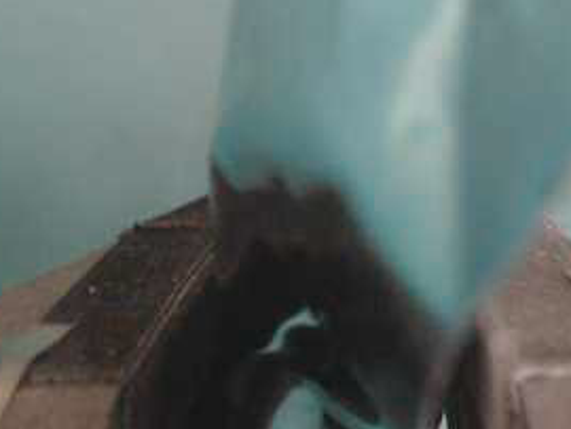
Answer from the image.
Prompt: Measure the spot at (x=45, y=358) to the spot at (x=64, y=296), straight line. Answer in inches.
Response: 0.6

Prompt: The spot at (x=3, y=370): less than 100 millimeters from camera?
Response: Yes.

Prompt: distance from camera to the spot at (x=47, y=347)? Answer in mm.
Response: 90

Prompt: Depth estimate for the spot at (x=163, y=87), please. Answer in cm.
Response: 17.2

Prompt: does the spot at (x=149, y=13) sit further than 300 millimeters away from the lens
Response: No.

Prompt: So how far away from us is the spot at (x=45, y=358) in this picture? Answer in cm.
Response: 8.8

